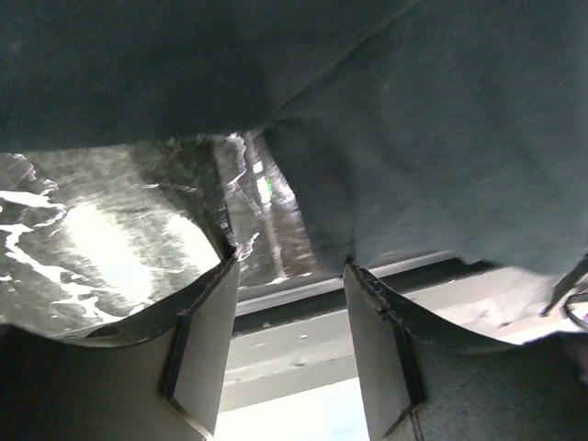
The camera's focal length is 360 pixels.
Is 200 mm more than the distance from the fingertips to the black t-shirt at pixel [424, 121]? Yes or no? Yes
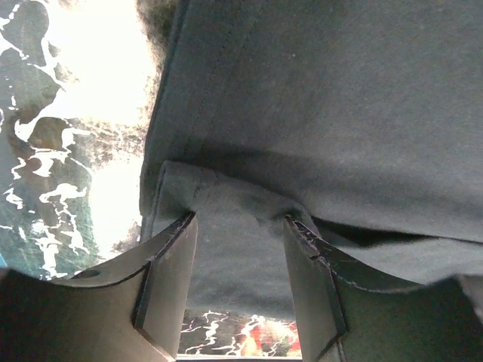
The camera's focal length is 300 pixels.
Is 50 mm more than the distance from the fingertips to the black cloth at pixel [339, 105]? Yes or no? No
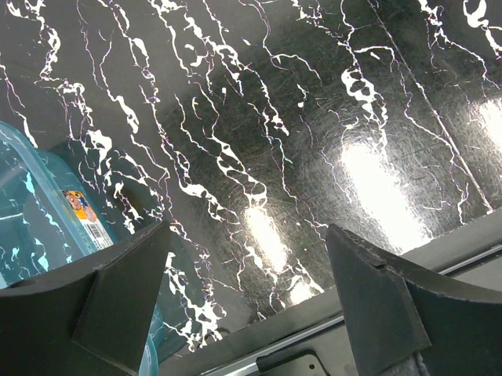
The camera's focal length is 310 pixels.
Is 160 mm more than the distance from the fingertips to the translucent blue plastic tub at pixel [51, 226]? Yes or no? No
